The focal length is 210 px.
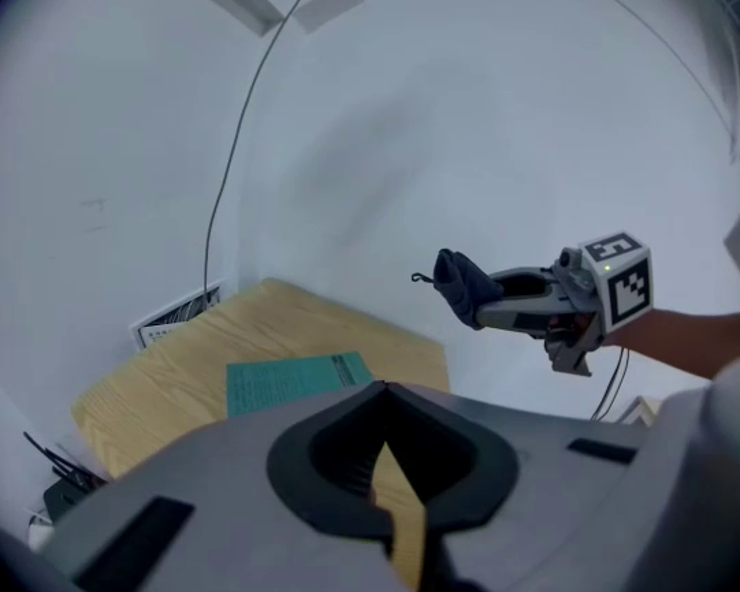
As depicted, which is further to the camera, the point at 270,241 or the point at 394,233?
the point at 270,241

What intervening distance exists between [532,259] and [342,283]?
562mm

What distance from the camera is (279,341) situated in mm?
447

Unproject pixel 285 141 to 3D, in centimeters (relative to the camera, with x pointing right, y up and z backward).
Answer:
(-25.1, 43.9, -48.3)

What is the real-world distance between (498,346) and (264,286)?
2.530 ft

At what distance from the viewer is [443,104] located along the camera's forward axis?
36.6cm

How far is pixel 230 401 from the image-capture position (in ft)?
0.856

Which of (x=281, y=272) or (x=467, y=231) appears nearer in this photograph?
(x=467, y=231)

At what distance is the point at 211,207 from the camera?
47.0cm

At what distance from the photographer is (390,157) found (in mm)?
456

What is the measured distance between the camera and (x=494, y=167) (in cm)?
40.3

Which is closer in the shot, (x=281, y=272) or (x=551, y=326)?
(x=551, y=326)

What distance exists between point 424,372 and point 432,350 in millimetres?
109

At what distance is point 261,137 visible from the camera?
18.61 inches

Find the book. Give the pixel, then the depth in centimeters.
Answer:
[300, 384], 33.2 centimeters

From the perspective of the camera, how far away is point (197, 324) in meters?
0.393

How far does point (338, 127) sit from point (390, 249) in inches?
14.32

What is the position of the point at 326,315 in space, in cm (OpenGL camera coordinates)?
(-12.6, -5.6, -59.2)
